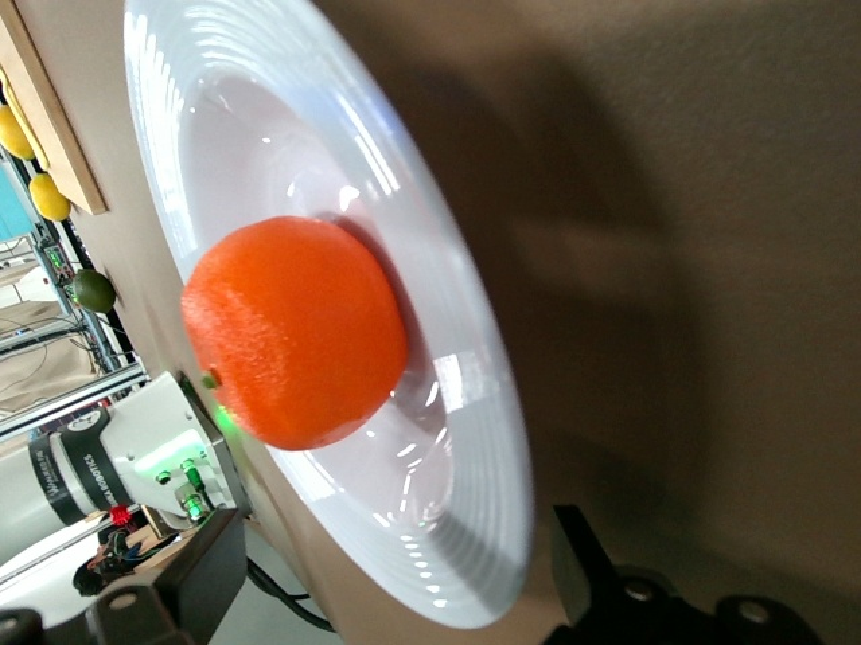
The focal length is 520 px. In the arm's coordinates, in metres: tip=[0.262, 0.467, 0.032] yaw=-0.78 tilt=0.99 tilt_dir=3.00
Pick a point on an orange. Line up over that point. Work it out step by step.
Orange: pixel (293, 325)
Spot straight below the gripper: (436, 487)
Gap right in the image ≈ -0.029 m
Gap up in the image ≈ 0.062 m
Image right, in the arm's axes = (cos(yaw), sin(yaw)) = (cos(-0.78), sin(-0.78)) = (0.711, -0.703)
Image up, in the arm's axes = (-sin(yaw), cos(yaw)) = (0.703, 0.711)
Move = gap right · image right + gap up · image up = -0.029 · (0.711, -0.703) + 0.062 · (0.703, 0.711) = (0.023, 0.064) m
Goal = tip + move = (0.262, 0.467) + (0.023, 0.064) = (0.285, 0.531) m
Length of the move = √(0.023² + 0.064²) = 0.068 m
Lined up already (within 0.02 m)? 0.068 ≥ 0.02, so no
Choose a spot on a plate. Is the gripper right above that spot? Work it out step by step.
Plate: pixel (264, 121)
Spot straight below the gripper: (436, 487)
Gap right in the image ≈ -0.077 m
Gap up in the image ≈ 0.102 m
Image right, in the arm's axes = (cos(yaw), sin(yaw)) = (cos(-0.78), sin(-0.78)) = (0.711, -0.703)
Image up, in the arm's axes = (-sin(yaw), cos(yaw)) = (0.703, 0.711)
Move = gap right · image right + gap up · image up = -0.077 · (0.711, -0.703) + 0.102 · (0.703, 0.711) = (0.017, 0.127) m
Goal = tip + move = (0.262, 0.467) + (0.017, 0.127) = (0.279, 0.594) m
Length of the move = √(0.017² + 0.127²) = 0.128 m
Lined up (within 0.02 m)? 0.128 ≥ 0.02, so no
